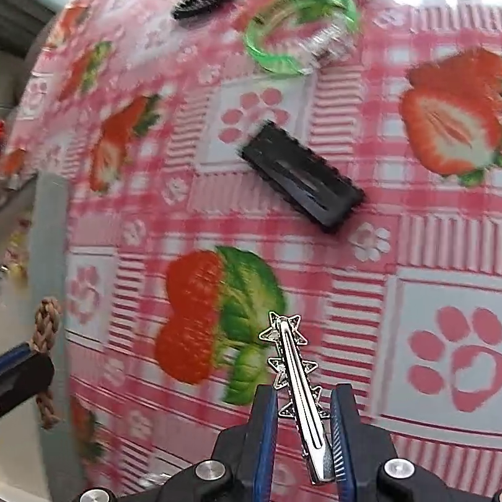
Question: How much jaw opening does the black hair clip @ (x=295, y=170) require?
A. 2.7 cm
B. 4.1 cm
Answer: A

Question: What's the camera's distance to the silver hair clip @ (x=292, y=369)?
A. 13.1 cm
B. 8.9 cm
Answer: A

